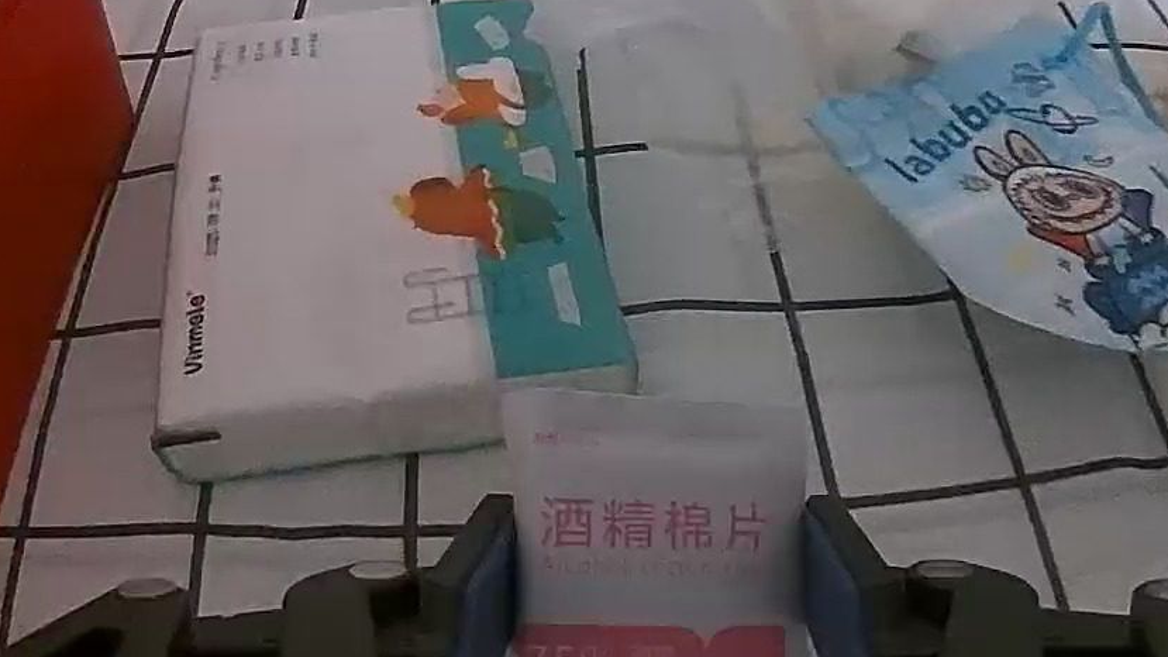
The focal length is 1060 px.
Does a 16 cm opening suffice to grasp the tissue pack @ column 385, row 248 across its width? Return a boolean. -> true
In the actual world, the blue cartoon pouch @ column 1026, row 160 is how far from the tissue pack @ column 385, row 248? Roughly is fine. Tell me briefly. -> Looks like 13 cm.
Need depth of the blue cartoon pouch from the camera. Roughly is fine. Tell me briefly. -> 21 cm.
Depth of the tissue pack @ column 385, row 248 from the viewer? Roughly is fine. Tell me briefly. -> Close to 19 cm.
